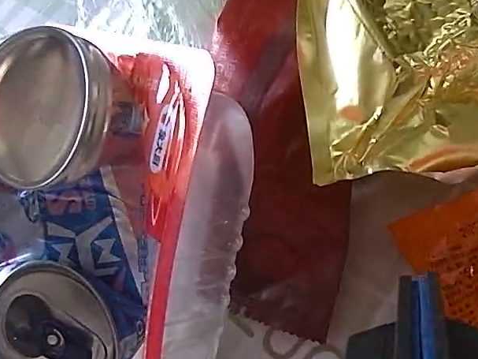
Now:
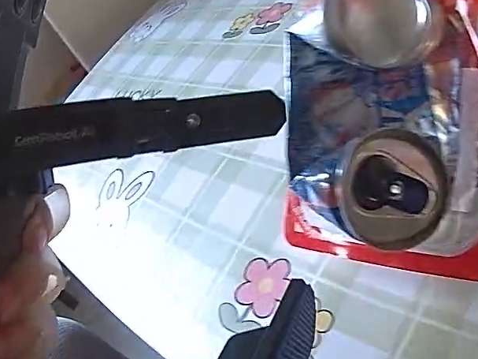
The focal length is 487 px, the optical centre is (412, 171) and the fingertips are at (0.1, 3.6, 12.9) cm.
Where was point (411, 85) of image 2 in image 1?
[85, 198]
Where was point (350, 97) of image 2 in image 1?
[13, 205]
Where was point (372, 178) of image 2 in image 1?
[26, 320]
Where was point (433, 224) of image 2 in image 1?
out of view
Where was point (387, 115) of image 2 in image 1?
[55, 234]
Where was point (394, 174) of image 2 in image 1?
[51, 321]
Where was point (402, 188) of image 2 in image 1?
[61, 340]
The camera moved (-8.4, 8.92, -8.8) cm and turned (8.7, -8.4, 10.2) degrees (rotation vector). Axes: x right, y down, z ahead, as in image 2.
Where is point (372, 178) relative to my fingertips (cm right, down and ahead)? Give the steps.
Match in image 1: (26, 320)
Lens distortion: too large to triangulate
Estimated depth ≈ 21.5 cm
Right of the camera = (x - centre x) · depth / focal length = (372 - 412) · 21.5 / 487 = -1.8 cm
Down from the camera = (y - centre y) · depth / focal length = (178 - 171) · 21.5 / 487 = 0.3 cm
Offset = (right, down, depth) - fingertips = (-1.8, 0.3, 21.5) - (0.1, 3.6, 12.9) = (-1.9, -3.3, 8.6) cm
Is that point where the fingertips would close? no
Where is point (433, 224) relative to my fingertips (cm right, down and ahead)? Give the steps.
Match in image 1: out of view, so can't triangulate
Estimated depth ≈ 22.0 cm
Right of the camera = (x - centre x) · depth / focal length = (433 - 412) · 22.0 / 487 = 0.9 cm
Down from the camera = (y - centre y) · depth / focal length = (224 - 171) · 22.0 / 487 = 2.4 cm
Offset = (right, down, depth) - fingertips = (0.9, 2.4, 22.0) - (0.1, 3.6, 12.9) = (0.8, -1.2, 9.1) cm
Is that point where the fingertips would close? no
